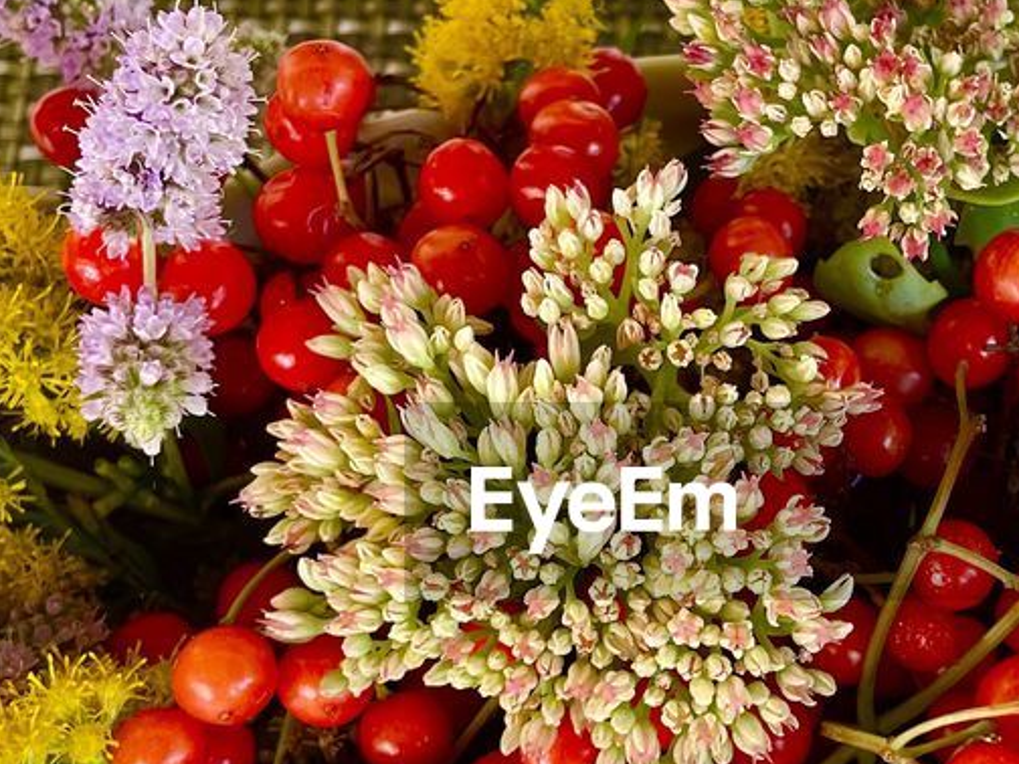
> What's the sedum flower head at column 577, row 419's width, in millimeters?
approx. 73 millimeters
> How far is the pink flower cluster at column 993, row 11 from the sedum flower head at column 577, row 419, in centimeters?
approx. 8.0 centimeters
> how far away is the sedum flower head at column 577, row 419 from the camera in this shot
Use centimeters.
approx. 29.4 centimeters
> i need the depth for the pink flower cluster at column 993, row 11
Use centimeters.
approx. 31.7 centimeters
